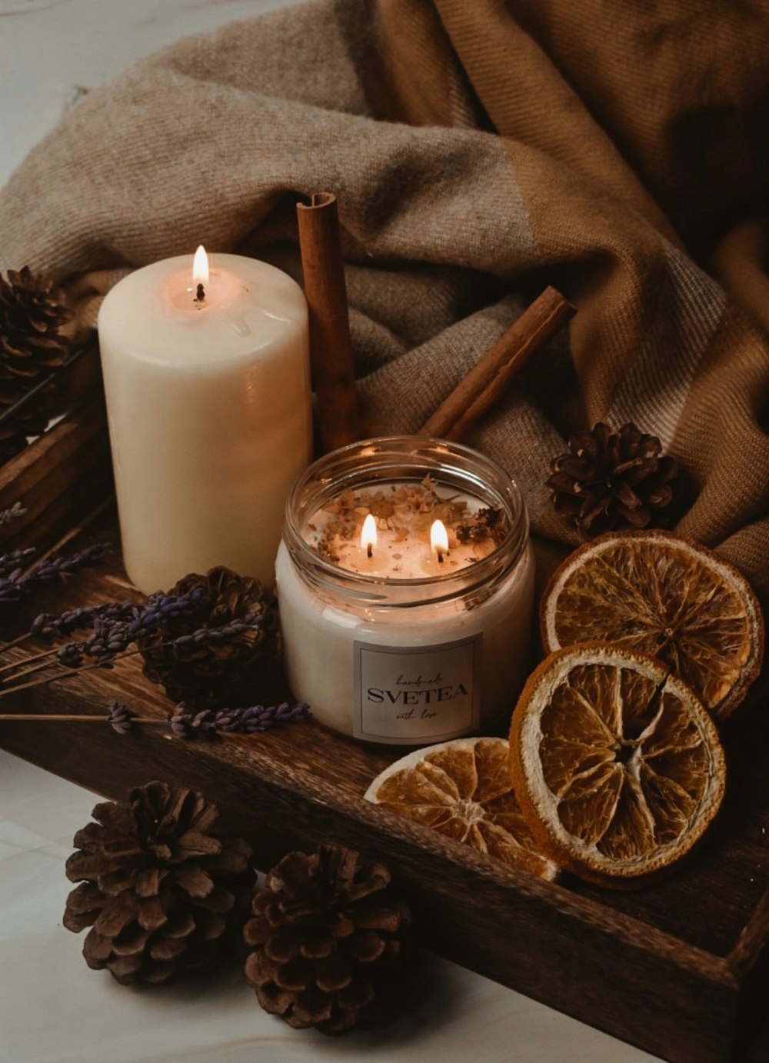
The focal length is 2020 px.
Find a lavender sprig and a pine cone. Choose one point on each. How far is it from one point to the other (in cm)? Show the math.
Lavender sprig: at (234, 718), depth: about 59.4 cm
Pine cone: at (158, 887), depth: about 56.3 cm
Gap in the image plane: about 4.8 cm
Depth gap = 59.4 - 56.3 = 3.1 cm
Distance = sqrt(gap in the image plane^2 + depth gap^2) = sqrt(4.8^2 + 3.1^2) = 5.7 cm
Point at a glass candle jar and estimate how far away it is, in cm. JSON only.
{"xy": [406, 591], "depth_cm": 59.2}
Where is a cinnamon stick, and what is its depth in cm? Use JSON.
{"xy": [328, 322], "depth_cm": 66.4}
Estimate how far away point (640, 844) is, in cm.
57.8
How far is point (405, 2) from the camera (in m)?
0.732
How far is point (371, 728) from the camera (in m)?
0.620
